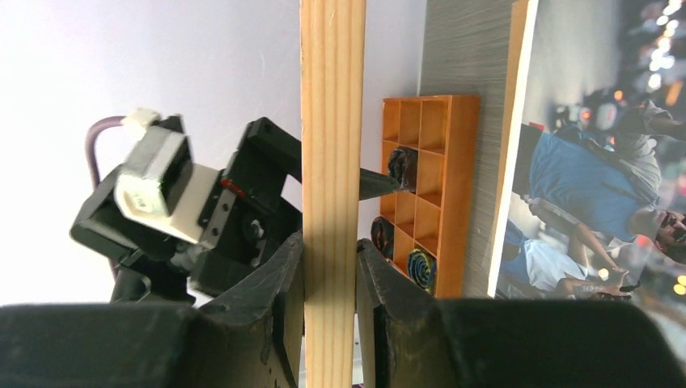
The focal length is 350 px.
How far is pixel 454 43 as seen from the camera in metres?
0.565

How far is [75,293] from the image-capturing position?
0.697 metres

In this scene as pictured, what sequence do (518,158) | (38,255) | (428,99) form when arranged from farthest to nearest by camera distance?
(38,255), (428,99), (518,158)

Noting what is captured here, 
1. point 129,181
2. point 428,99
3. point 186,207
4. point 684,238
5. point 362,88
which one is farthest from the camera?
point 428,99

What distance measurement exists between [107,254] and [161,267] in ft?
0.145

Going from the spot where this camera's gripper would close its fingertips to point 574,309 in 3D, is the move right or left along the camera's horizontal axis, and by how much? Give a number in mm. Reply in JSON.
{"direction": "right", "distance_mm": 26}

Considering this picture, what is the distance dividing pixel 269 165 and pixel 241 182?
0.033 meters

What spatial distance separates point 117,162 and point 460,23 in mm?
640

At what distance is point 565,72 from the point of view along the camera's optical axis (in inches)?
14.76

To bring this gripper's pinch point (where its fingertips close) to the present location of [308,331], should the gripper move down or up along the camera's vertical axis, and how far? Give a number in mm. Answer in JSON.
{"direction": "down", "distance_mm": 34}

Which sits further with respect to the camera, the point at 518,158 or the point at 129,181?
the point at 518,158

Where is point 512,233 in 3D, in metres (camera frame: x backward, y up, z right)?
(-0.467, -0.047, 0.233)

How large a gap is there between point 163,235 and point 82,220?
5.6 cm

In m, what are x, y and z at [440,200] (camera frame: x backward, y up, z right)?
(-0.569, -0.003, 0.165)

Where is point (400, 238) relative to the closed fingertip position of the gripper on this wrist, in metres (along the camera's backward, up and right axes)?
(-0.566, -0.064, 0.128)

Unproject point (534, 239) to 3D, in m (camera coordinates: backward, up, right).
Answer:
(-0.431, -0.051, 0.243)

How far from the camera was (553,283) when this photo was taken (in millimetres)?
407

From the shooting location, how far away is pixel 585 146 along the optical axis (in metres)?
0.359

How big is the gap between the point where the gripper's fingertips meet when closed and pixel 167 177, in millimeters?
117

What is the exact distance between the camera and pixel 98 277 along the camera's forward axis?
699mm

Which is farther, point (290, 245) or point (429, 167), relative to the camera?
point (429, 167)

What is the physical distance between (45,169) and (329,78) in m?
0.727

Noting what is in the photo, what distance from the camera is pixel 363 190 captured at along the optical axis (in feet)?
0.944

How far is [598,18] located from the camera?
1.103 feet

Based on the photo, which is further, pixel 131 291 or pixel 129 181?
pixel 131 291

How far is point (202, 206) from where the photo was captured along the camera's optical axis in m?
0.239

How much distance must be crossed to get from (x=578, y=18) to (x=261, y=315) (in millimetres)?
443
